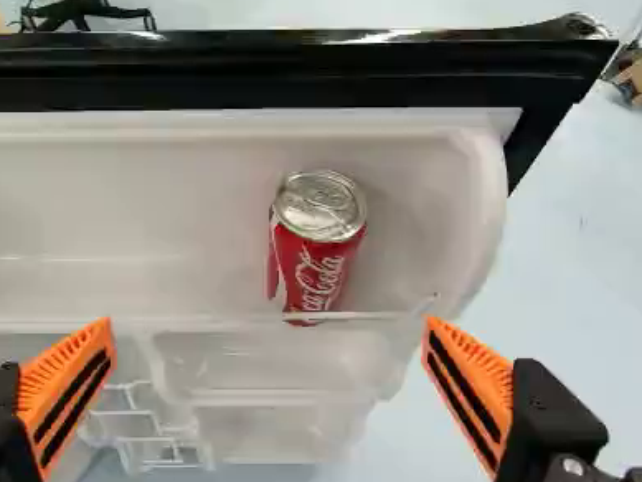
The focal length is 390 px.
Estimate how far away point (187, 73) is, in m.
0.197
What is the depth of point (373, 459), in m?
0.777
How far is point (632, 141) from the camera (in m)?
1.402
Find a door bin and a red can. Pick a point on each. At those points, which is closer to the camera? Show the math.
Door bin: pixel (17, 225), depth ≈ 28.3 cm
Red can: pixel (312, 264), depth ≈ 21.9 cm
Comparison: 21.9 < 28.3
Closer: red can
